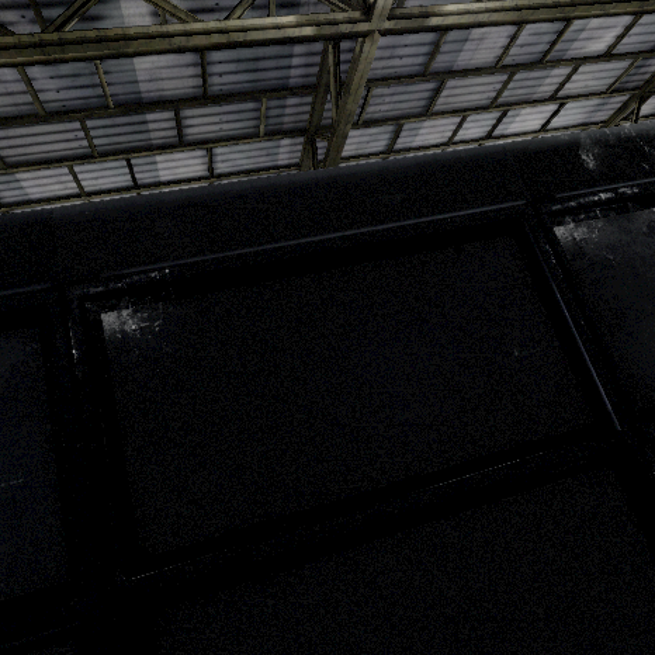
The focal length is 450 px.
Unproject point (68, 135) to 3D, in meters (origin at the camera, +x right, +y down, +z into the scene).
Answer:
(-4.11, -3.01, 6.90)

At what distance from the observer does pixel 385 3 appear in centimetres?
533

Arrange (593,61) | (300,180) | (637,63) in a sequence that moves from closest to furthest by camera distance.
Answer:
(300,180) → (593,61) → (637,63)

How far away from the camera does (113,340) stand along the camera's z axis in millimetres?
1597

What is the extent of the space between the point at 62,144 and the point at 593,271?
306 inches

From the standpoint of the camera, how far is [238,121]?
778 centimetres

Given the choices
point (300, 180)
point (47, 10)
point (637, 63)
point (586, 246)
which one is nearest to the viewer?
point (300, 180)

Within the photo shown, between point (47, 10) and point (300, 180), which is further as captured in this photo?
point (47, 10)

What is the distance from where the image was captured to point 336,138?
7.18 m

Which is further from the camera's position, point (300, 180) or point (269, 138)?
point (269, 138)

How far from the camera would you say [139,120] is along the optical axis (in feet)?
23.2

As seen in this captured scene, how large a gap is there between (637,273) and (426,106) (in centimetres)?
786

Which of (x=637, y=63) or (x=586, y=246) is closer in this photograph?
(x=586, y=246)

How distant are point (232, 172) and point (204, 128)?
1.31m

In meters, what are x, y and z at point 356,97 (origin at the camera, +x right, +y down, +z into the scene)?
(0.36, -3.21, 6.52)

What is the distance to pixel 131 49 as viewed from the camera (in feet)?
15.7

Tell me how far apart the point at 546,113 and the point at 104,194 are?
9419mm

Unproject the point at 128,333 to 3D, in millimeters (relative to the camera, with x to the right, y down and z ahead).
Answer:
(-747, 25, 1618)

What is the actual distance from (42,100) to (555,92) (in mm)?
9450

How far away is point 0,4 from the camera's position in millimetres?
5022

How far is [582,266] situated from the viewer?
2144mm

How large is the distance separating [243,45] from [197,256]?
4573 mm

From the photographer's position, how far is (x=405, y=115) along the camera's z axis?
29.6ft
